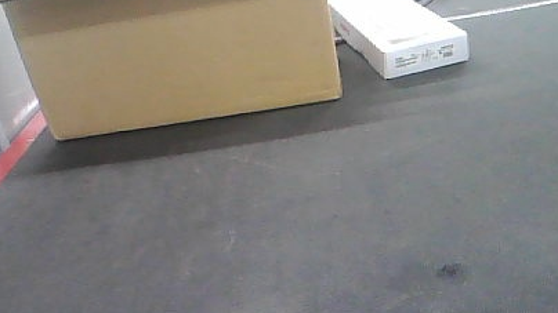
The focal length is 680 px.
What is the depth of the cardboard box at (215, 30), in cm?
96.8
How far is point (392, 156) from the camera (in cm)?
82.3
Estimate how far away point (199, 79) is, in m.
1.009
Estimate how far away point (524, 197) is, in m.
0.685
